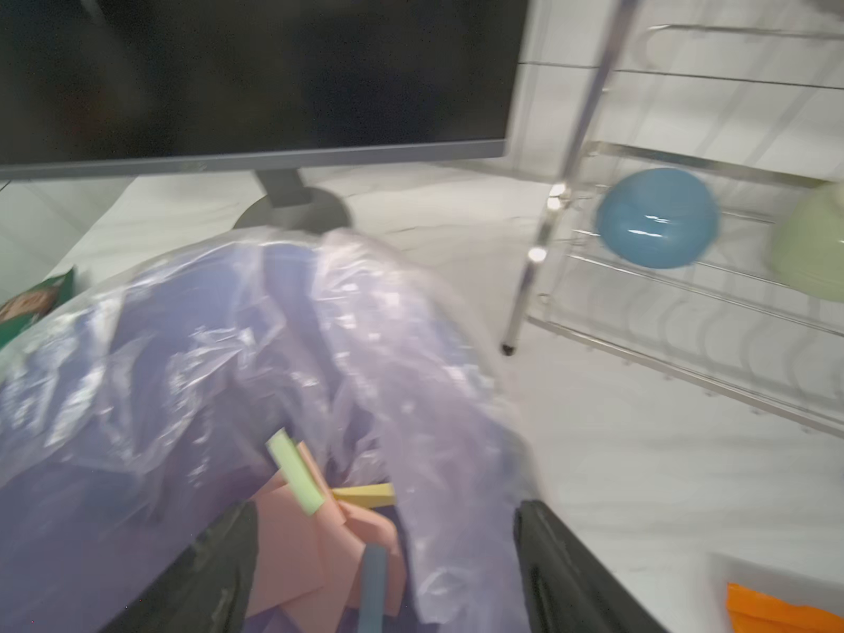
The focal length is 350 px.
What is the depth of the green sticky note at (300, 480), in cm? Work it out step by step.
Real span ~ 7.0 cm
Edges: (274, 434), (317, 509)
Apparent span = sqrt((317 - 274)**2 + (509 - 434)**2) = 86 px
Distance from the camera = focal length * real span / apparent span = 350 * 7.0 / 86 = 28.5 cm
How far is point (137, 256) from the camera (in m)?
0.598
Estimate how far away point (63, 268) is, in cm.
62.1
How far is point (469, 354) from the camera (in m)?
0.135
